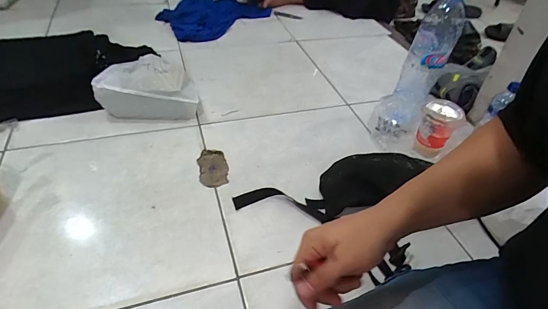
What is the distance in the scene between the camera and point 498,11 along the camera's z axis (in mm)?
1661

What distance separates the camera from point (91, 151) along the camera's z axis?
704 mm

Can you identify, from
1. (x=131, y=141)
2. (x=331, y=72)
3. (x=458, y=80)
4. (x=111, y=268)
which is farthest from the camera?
(x=331, y=72)

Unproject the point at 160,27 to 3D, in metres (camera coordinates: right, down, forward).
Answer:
(-0.405, -0.450, 1.205)

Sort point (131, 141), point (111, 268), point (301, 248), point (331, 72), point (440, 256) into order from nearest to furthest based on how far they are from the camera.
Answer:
point (301, 248)
point (111, 268)
point (440, 256)
point (131, 141)
point (331, 72)

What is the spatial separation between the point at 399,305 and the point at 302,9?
1.232 m

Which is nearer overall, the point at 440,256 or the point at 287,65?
the point at 440,256

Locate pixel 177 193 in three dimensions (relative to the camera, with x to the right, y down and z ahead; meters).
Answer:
(-0.182, 0.074, 0.639)

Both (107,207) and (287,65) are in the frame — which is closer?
(107,207)

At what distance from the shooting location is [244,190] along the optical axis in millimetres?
648

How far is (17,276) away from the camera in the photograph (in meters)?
0.506

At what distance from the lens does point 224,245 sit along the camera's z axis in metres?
0.576

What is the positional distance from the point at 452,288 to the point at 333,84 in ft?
2.308

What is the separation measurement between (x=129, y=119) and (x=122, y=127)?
0.024 meters

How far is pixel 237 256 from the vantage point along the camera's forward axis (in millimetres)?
557

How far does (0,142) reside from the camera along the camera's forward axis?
690 mm

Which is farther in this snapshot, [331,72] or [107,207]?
[331,72]

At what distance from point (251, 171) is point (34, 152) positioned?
17.89 inches

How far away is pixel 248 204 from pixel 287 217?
0.250 feet

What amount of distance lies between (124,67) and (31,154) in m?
0.269

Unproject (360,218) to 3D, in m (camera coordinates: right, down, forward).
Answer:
(0.089, 0.066, 0.348)

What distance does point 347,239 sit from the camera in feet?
1.106

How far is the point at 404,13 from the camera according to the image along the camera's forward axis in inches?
59.46
